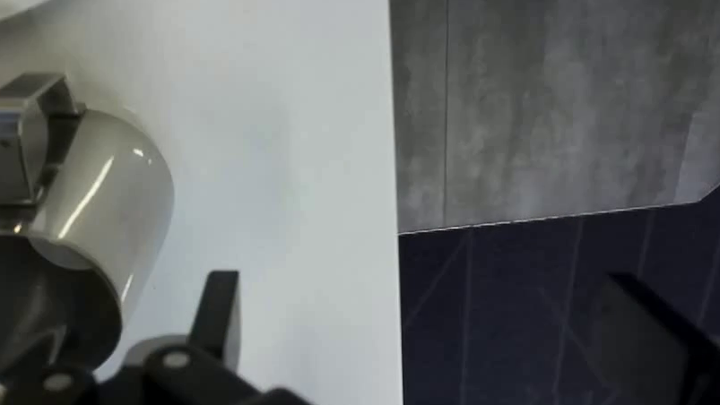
Query: the depth at the spot at column 498, row 219?
Result: roughly 127cm
Query: How far back from the lens is the spot at column 577, row 262?
Result: roughly 135cm
Query: Tell me how far it is between the spot at column 455, row 281 and the spot at column 337, row 213.
Result: roughly 106cm
